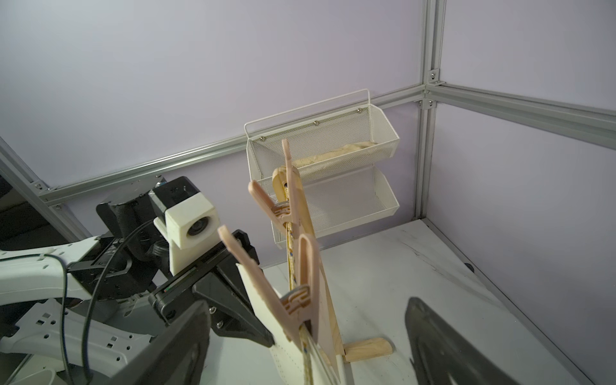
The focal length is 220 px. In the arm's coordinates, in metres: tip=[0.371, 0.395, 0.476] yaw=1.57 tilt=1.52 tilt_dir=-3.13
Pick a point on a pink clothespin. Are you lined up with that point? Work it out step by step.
Pink clothespin: at (299, 293)
Going straight down, the gripper lands at: (311, 333)
Error right in the picture ≈ -0.003 m
Error up in the picture ≈ 0.010 m
Picture right, in the arm's axes = (cos(yaw), sin(yaw)) = (cos(1.57), sin(1.57)) = (0.001, 1.000)
Picture up, in the arm's axes = (-sin(yaw), cos(yaw)) = (-1.000, 0.001)
Move = error right × picture right + error up × picture up = -0.003 × (0.001, 1.000) + 0.010 × (-1.000, 0.001) = (-0.010, -0.003) m
New position = tip + move = (0.371, 0.395) + (-0.010, -0.003) = (0.361, 0.392) m
Length of the move = √((-0.010)² + (-0.003)²) = 0.010 m
Lined up (within 0.02 m)? 0.010 < 0.02, so yes
